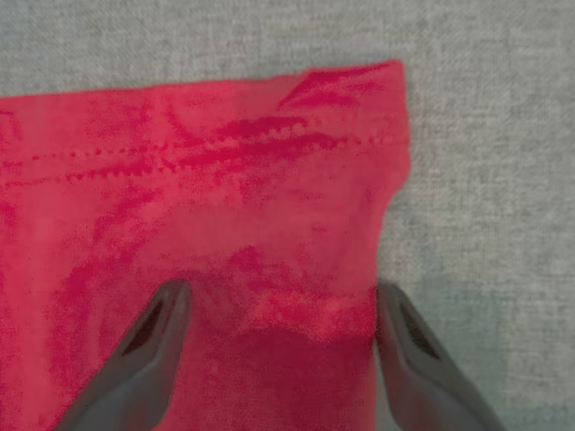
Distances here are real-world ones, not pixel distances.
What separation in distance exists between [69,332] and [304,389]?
0.203 feet

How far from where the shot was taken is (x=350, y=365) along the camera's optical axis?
11.0 cm

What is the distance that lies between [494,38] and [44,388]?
0.461 feet

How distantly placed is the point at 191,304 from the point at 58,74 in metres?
0.069

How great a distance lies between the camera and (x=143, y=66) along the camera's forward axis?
0.384 ft

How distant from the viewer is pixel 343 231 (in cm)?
11.1

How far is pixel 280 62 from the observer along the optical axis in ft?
0.377

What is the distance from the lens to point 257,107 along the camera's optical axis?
0.112 meters

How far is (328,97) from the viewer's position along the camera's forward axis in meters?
0.110

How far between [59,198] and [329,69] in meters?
0.075

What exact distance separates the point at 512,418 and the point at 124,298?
0.320 ft

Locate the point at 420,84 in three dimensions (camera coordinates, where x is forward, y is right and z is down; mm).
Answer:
(113, 31, -31)

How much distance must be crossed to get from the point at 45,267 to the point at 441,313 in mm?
99

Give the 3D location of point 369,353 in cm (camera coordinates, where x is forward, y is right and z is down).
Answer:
(11.0, 2.0, 3.4)

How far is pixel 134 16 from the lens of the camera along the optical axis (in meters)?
0.118

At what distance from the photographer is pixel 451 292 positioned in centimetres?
10.8

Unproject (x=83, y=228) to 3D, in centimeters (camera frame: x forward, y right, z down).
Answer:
(11.4, -5.2, 0.3)

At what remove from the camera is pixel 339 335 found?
11.1 cm
